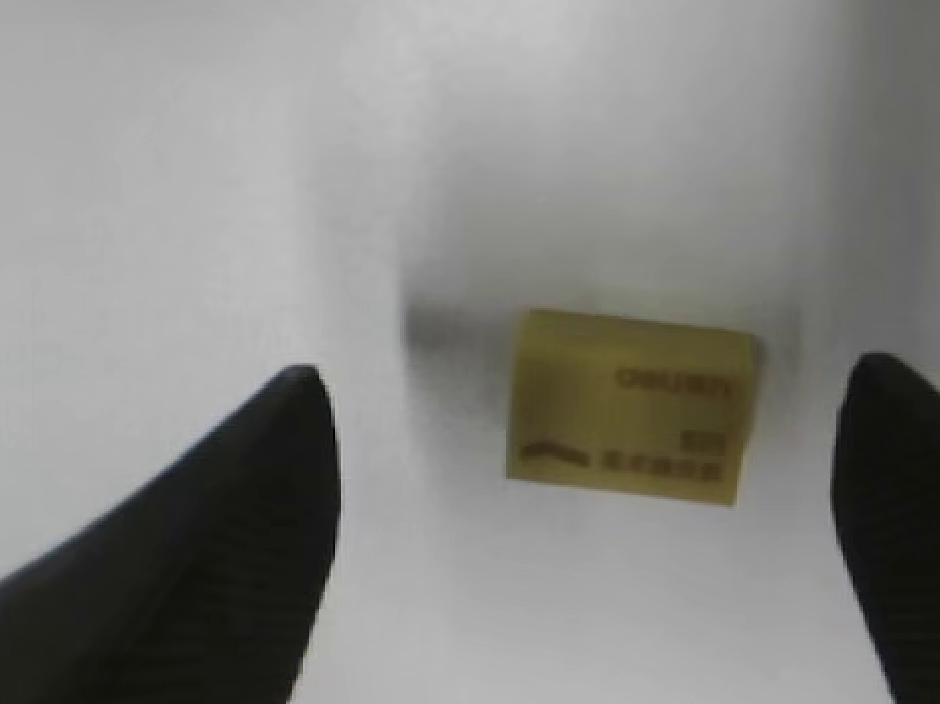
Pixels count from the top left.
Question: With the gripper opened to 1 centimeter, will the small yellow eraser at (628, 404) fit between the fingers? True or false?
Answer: False.

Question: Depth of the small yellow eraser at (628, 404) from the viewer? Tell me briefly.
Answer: From the viewpoint of this photo, the small yellow eraser at (628, 404) is 0.129 meters away.

